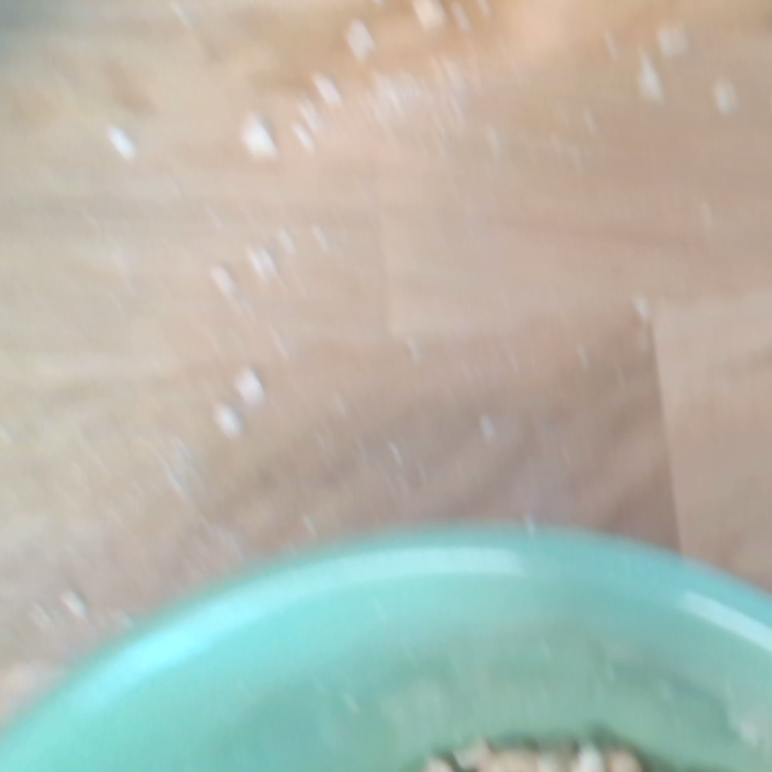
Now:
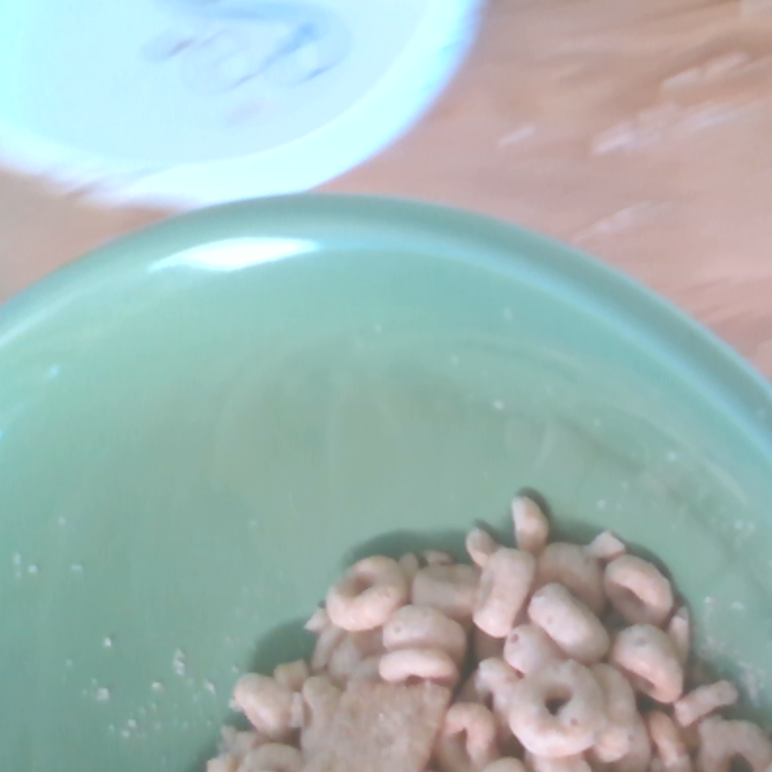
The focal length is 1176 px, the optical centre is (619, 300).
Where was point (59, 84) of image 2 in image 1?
out of view
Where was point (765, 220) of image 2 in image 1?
[494, 240]
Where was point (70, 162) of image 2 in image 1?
out of view
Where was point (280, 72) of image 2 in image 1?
out of view
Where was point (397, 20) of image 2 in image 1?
out of view
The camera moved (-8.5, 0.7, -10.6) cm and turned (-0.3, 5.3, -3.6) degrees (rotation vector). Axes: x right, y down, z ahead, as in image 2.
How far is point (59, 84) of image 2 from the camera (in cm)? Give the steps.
Same point in image 1: out of view, so can't triangulate
Estimated depth: about 30.6 cm
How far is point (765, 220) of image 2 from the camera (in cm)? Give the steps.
Same point in image 1: (494, 240)
Lens distortion: small
With the camera's turn undone = (494, 240) rotated by (0.3, -5.3, 3.6) degrees = (387, 222)
Parallax in x = 387 - 765 = -378 px
Pixels from centre = 387 - 619 = -232 px
Depth = (focal length * move right - pixels from centre * move ahead) / parallax = (1176 * (-8.5) - (-232) * (-10.6)) / (-378) = (-9996 - 2459.2) / (-378) = -12455.2 / (-378) = 33.0 cm
